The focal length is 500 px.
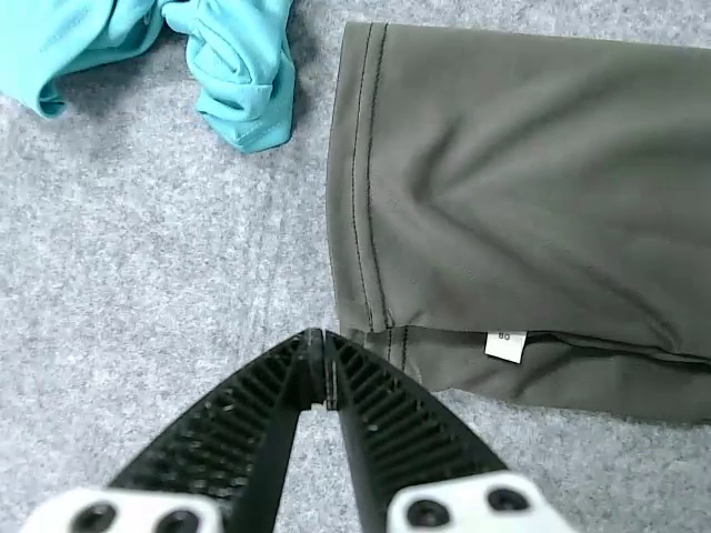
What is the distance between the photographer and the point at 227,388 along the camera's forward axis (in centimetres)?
10.5

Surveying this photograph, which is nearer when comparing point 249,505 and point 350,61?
point 249,505

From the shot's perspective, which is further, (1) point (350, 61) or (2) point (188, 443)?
(1) point (350, 61)

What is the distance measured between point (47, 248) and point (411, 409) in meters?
0.220

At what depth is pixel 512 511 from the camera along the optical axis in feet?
0.243

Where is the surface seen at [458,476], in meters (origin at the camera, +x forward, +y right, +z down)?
(0.082, 0.019, 0.035)

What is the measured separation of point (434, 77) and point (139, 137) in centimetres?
14.3

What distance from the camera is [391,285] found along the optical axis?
0.213 meters

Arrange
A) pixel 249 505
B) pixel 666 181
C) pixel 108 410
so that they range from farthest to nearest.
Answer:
pixel 108 410 > pixel 666 181 > pixel 249 505

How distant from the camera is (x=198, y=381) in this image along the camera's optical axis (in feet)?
0.763

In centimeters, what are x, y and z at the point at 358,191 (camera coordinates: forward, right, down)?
(21.7, 0.7, -3.0)

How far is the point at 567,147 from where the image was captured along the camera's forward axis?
207 mm

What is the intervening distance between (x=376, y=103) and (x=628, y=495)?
192 mm

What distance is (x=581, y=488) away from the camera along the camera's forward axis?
8.11 inches

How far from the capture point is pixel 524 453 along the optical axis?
210 mm

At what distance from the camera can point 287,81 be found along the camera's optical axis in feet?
0.739

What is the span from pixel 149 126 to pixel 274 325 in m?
0.115

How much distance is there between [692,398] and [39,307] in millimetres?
293

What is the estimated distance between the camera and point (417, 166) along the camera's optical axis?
0.214 meters

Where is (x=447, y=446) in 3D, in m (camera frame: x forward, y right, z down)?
(0.089, 0.018, 0.033)

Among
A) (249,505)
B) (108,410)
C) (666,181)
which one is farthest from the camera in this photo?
(108,410)

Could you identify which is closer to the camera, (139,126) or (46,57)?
(46,57)

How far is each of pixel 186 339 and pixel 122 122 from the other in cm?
11.0
